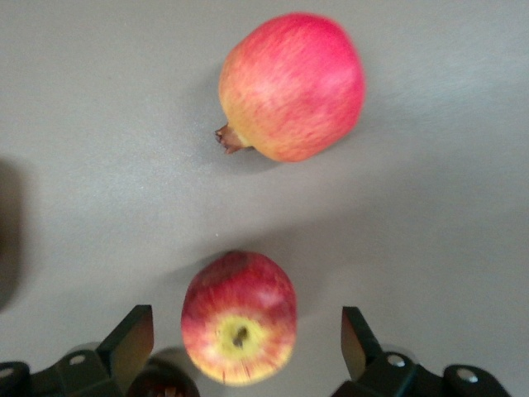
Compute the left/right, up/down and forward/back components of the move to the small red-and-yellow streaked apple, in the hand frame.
Left by 0.3 cm / up by 0.1 cm / forward by 0.4 cm.
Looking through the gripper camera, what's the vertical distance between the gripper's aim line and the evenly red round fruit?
Up by 11.6 cm.
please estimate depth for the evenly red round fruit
14.3 cm.
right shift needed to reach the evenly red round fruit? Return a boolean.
True
